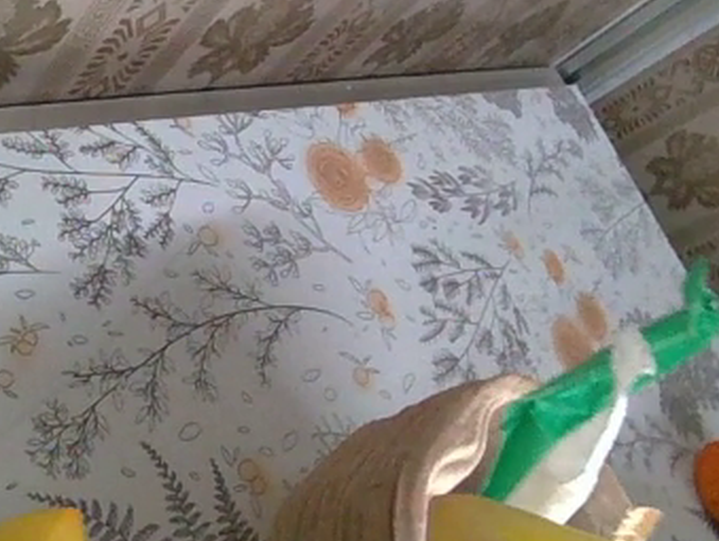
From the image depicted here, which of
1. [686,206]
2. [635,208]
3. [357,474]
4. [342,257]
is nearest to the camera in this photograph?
[357,474]

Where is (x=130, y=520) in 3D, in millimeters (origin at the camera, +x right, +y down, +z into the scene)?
(-72, 79, 256)

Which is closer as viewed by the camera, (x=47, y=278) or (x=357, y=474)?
(x=357, y=474)

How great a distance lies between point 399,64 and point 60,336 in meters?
0.325

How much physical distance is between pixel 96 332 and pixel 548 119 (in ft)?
1.398

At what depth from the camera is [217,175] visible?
0.350 meters

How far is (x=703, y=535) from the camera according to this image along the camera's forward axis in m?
0.503

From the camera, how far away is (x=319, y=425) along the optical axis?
330 mm

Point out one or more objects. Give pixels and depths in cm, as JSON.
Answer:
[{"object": "green-and-white straw", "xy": [575, 429], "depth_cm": 10.7}]

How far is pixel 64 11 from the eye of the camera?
278 millimetres

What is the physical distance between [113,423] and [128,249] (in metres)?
0.067

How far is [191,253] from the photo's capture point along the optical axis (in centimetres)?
32.1

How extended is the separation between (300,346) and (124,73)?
139 mm

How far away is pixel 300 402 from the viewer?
0.329 meters

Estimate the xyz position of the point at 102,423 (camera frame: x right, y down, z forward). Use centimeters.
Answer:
(-8.4, 5.0, 26.3)

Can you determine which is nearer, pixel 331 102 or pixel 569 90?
pixel 331 102

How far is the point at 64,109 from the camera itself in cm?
32.5

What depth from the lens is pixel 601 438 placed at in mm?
105
